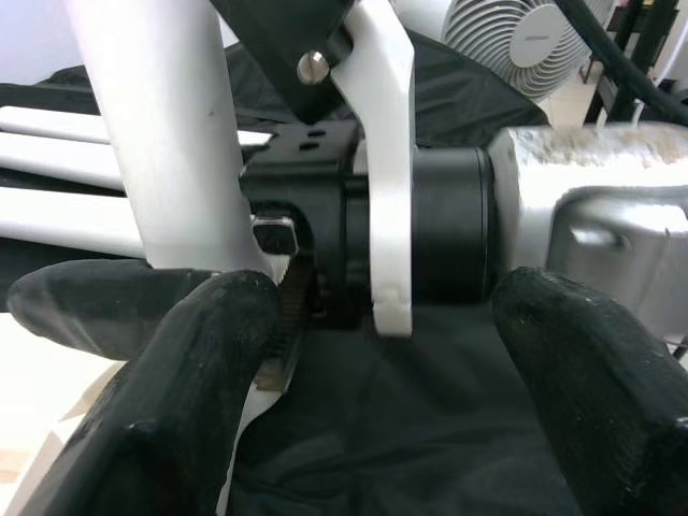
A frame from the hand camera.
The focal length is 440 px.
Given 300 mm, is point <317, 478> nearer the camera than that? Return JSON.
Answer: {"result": true}
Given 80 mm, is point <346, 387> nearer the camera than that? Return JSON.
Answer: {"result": false}
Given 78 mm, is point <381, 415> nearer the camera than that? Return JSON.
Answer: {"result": false}
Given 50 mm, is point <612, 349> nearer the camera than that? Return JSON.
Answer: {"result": false}
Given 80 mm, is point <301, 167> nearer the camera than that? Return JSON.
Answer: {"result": false}
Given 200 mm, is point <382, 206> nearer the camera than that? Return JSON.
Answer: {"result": true}
